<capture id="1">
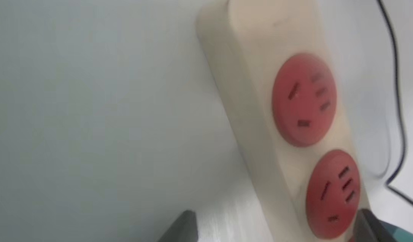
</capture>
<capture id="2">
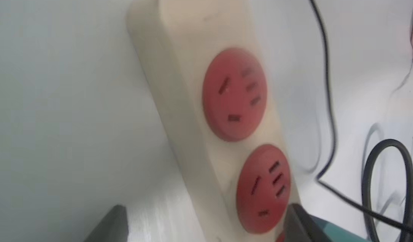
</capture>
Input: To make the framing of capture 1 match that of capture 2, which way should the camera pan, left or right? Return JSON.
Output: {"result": "right"}
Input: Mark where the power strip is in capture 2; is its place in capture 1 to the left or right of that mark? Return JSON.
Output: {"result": "right"}
